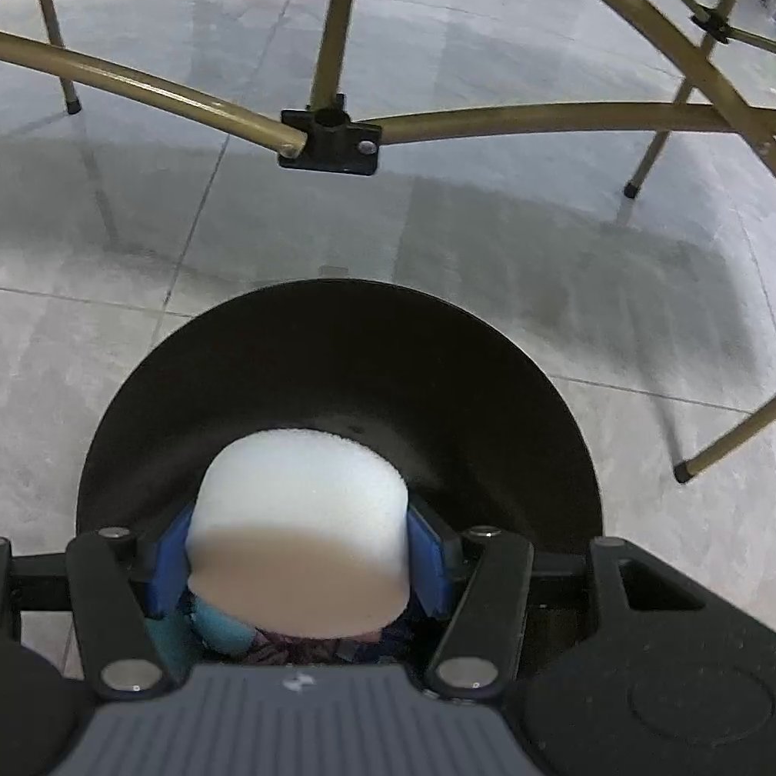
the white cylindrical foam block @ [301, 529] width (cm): 5
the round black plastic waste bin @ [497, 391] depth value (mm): 267
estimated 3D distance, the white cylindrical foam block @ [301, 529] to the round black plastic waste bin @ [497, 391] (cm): 18
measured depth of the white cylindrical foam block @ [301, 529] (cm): 12
